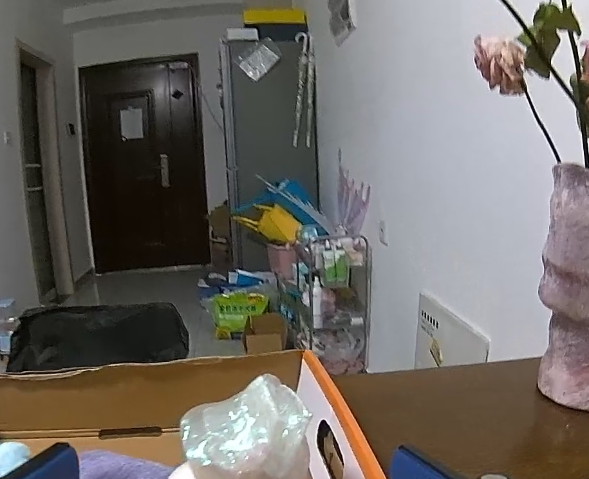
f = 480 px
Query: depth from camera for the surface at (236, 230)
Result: I'd say 2.93 m.
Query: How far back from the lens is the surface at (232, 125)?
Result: Roughly 2.87 m from the viewpoint.
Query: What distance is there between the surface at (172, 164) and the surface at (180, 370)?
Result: 4.41 m
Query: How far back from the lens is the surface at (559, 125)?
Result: Depth: 0.77 m.
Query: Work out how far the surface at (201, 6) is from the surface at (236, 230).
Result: Looks like 2.58 m.
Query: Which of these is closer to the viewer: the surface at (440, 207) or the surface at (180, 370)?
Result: The surface at (180, 370) is closer to the camera.
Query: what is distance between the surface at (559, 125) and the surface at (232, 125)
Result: Just about 2.31 m.
